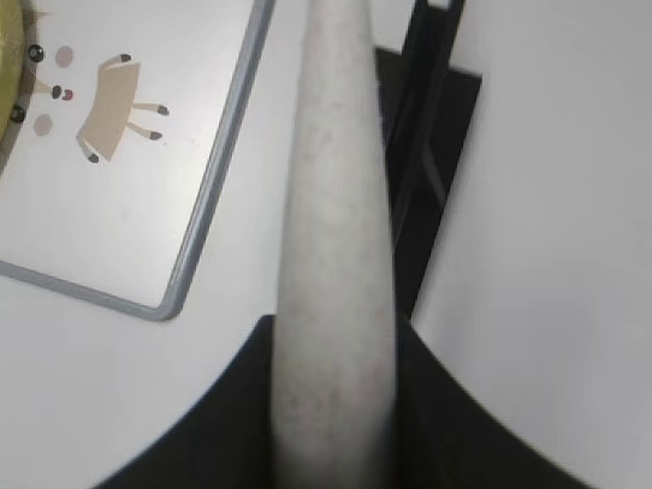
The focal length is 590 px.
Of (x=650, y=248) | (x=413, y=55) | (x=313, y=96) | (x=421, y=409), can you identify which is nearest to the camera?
(x=421, y=409)

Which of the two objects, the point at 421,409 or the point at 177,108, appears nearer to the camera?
the point at 421,409

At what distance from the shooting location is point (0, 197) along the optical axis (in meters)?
0.360

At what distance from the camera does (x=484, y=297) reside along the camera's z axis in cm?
35.1

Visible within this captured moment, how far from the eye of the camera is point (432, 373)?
0.093 m

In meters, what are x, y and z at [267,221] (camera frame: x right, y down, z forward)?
(-0.035, -0.014, 0.358)

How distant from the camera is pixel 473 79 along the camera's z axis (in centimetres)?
34.9

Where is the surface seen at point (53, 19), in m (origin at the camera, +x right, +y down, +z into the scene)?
(-0.164, -0.136, 0.362)

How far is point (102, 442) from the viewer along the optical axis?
357mm

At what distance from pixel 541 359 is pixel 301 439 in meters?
0.295

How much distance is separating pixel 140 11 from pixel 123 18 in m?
0.011

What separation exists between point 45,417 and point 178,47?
0.235 meters

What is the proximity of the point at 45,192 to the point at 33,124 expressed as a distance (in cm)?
4.2

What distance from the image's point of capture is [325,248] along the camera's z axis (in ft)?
0.326

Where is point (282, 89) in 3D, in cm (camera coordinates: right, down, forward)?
(-2.7, -9.4, 35.9)

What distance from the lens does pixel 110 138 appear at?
0.358 metres

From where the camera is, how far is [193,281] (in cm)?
35.9

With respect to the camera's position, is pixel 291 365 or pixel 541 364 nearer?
pixel 291 365

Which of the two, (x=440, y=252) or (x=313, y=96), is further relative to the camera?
(x=440, y=252)

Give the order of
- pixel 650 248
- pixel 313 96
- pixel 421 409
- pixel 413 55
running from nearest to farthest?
pixel 421 409 < pixel 313 96 < pixel 413 55 < pixel 650 248

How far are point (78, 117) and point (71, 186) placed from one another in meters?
0.042

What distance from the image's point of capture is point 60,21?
36.1cm
